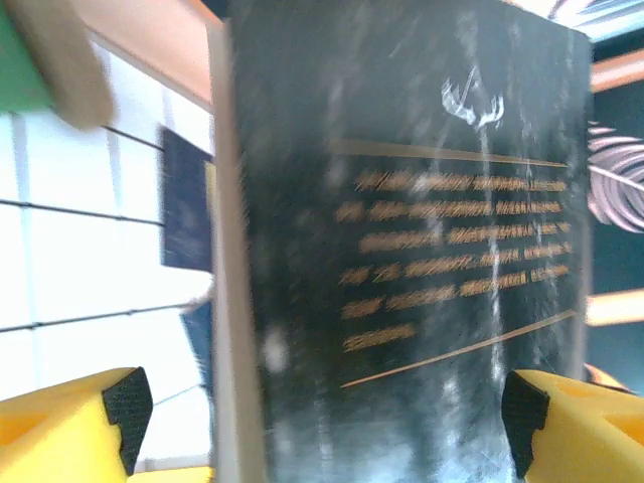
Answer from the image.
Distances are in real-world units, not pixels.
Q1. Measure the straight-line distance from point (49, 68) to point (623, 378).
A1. 30.1 inches.

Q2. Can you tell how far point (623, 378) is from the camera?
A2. 21.4 inches.

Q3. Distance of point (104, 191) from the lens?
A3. 16.0 inches.

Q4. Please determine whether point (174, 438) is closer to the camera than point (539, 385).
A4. Nope.

